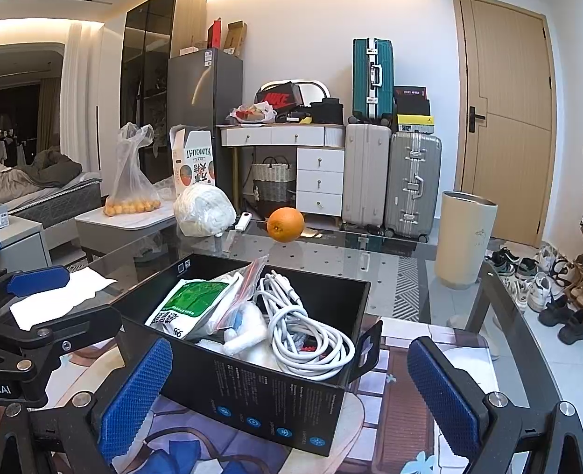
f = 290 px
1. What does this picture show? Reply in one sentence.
It shows a robot gripper's view of a cluttered room, with a dark container of household odds and ends on a table in the foreground.
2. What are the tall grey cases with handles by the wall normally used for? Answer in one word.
Travel
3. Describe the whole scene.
A black open box holding a coiled white cable and some plastic packets sits on a patterned surface, with gripper jaws with blue pads on either side. Around it are a round orange fruit and a tall cream cup. Behind are a white desk with drawers, stacked suitcases, a wooden door with shoes on the floor nearby, and a bed on the left.
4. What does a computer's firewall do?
Filters network traffic
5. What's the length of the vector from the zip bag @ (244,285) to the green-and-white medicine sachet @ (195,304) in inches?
1.5
